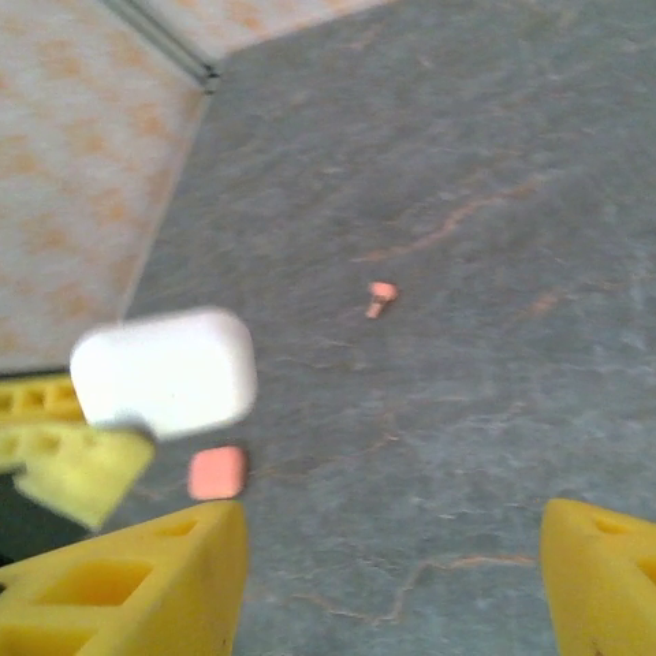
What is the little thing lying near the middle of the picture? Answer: It is a tiny pink object with a rounded head and a short stem, like an earbud.
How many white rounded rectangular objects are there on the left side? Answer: One
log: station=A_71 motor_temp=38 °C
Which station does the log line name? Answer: The log line names station A_71.
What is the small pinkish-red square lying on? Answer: It is lying on the grey, marble-patterned surface.
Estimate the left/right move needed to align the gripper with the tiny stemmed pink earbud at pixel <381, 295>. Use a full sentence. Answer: For the fingers to line up with the tiny stemmed pink earbud at pixel <381, 295>, the hand should shift 0.8 centimetres to the left.
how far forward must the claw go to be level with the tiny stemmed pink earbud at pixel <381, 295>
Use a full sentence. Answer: Along the gripper's pointing direction, the tiny stemmed pink earbud at pixel <381, 295> lies ahead of the fingertips by 34.0 centimetres.
